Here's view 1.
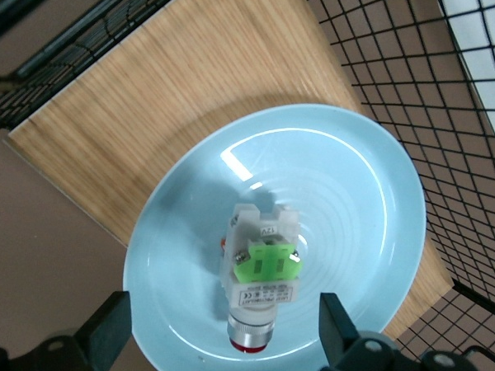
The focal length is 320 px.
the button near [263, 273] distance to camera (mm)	158
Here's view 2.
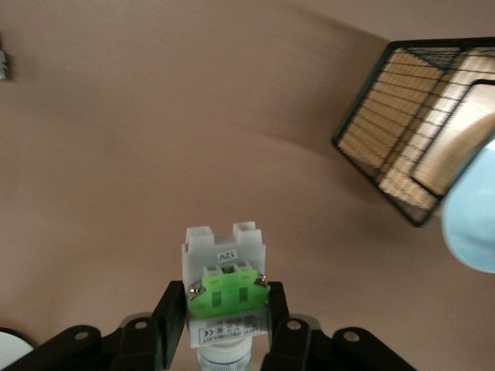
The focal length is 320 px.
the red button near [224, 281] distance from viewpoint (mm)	135
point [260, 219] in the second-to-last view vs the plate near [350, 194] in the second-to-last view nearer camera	point [260, 219] in the second-to-last view
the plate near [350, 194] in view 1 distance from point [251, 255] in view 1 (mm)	81
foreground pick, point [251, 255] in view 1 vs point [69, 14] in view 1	point [251, 255] in view 1
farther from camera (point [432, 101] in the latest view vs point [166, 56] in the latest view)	point [166, 56] in the latest view
